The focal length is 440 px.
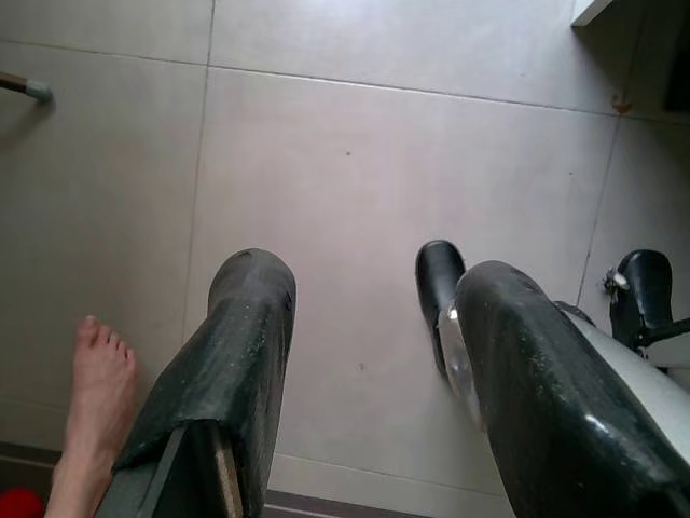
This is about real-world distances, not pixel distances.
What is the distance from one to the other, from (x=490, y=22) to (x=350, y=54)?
0.194 meters

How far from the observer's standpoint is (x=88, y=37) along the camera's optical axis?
648mm

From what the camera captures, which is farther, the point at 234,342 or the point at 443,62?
the point at 443,62

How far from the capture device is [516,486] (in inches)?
2.86

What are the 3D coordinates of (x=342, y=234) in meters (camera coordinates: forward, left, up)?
(0.647, 0.011, 0.036)

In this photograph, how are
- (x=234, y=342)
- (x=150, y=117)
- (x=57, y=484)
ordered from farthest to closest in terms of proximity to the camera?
(x=150, y=117) → (x=57, y=484) → (x=234, y=342)

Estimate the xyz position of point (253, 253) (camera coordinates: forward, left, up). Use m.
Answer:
(0.099, 0.022, 0.001)

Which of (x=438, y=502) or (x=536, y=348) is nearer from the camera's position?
(x=536, y=348)

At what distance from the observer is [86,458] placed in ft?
1.854

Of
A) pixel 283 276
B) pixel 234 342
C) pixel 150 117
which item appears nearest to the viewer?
pixel 234 342

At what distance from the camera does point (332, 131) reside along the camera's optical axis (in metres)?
0.631

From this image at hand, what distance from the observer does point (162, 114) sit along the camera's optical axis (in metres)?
0.654

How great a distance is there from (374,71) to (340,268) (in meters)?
0.285

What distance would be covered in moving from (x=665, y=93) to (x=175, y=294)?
2.488 ft

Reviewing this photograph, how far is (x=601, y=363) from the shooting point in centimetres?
6.3

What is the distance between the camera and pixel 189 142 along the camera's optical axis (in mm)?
655

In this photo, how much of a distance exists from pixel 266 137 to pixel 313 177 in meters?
0.090

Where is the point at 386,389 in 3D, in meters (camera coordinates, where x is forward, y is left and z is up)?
(0.668, -0.057, -0.198)

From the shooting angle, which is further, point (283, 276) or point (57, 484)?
point (57, 484)

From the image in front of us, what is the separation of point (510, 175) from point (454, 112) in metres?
0.118

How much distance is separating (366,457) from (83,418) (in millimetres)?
410

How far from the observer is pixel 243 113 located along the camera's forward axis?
0.641m

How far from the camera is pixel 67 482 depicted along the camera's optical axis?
54.4 cm
